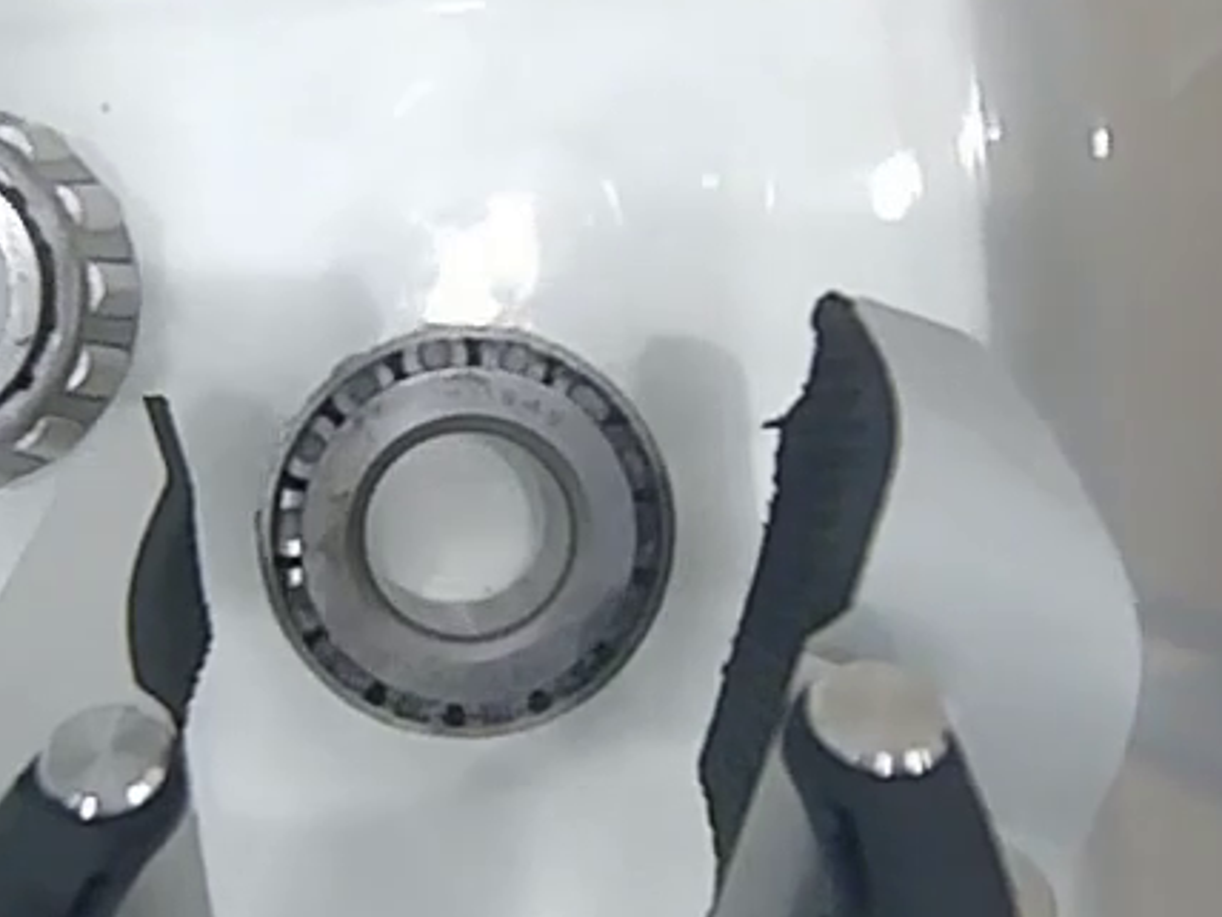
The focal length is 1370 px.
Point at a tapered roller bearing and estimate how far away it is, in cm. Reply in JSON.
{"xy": [461, 527], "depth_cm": 13.5}
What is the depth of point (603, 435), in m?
0.125
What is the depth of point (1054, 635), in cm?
9.1
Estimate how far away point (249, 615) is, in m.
0.141
